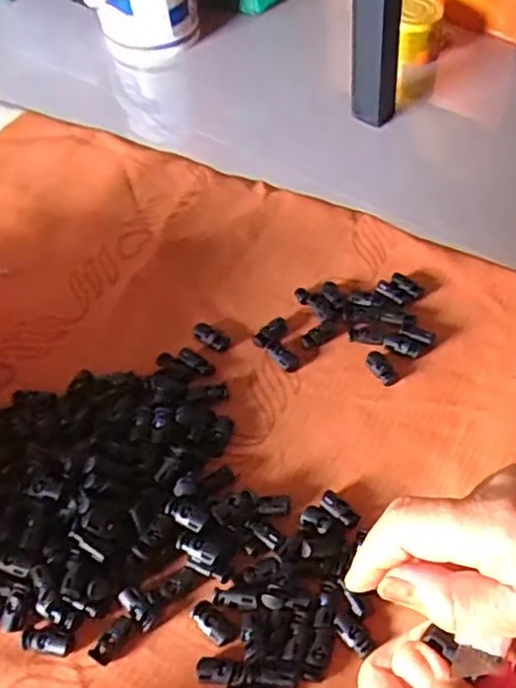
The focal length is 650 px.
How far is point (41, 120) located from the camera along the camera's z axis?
0.678 metres

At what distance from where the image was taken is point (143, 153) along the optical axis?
24.87 inches

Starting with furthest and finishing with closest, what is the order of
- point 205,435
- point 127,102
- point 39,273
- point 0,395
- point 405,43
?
1. point 127,102
2. point 405,43
3. point 39,273
4. point 0,395
5. point 205,435

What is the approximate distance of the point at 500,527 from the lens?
22.5 cm

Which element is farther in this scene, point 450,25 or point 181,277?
point 450,25

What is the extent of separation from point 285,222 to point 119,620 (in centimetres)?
34.4

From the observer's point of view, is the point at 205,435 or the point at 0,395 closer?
the point at 205,435

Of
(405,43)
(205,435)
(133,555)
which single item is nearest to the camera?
(133,555)

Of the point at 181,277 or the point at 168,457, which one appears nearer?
the point at 168,457

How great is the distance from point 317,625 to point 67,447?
0.638 feet

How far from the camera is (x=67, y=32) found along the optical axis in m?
1.772

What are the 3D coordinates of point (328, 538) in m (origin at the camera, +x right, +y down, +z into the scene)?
(0.043, 0.118, 0.378)

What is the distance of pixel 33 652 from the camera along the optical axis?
1.203 feet

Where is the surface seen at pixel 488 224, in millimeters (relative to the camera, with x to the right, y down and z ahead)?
(639, -324, 1755)

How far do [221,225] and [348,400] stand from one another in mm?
203

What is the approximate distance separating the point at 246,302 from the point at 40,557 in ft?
0.765

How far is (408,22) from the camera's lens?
5.215ft

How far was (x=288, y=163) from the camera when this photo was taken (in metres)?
1.631

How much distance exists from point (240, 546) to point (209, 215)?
30.3 cm

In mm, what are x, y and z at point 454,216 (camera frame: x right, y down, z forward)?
(534, -337, 1737)

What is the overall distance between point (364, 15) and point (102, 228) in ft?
3.242

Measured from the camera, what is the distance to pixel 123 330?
504 mm

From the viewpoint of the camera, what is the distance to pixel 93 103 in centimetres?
186.3
